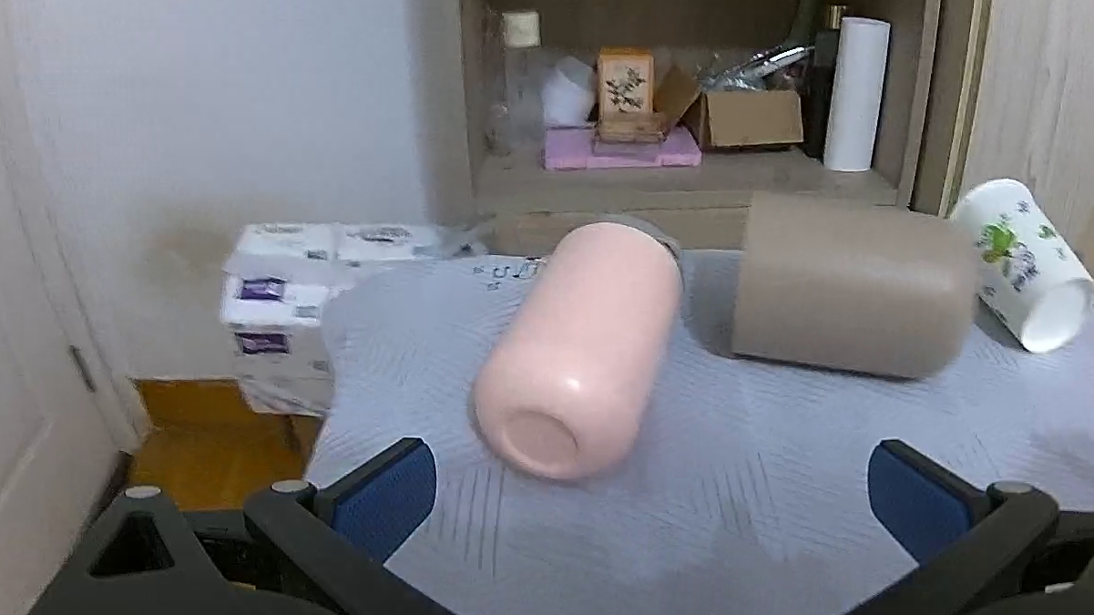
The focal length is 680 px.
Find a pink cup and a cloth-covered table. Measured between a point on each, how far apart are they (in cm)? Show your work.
Pink cup: pixel (577, 353), depth ≈ 22.9 cm
Cloth-covered table: pixel (728, 507), depth ≈ 24.0 cm
Difference across the image ≈ 7.9 cm
Depth difference = 24.0 − 22.9 = 1.1 cm
Distance = √(difference across the image² + depth difference²) = √(7.9² + 1.1²) = 8.0 cm
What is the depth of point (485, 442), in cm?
26.4
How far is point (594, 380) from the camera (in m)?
0.23
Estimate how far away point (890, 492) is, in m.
0.13
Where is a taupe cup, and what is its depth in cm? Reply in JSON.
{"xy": [851, 294], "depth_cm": 27.5}
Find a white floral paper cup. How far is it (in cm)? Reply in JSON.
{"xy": [1025, 276], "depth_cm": 31.1}
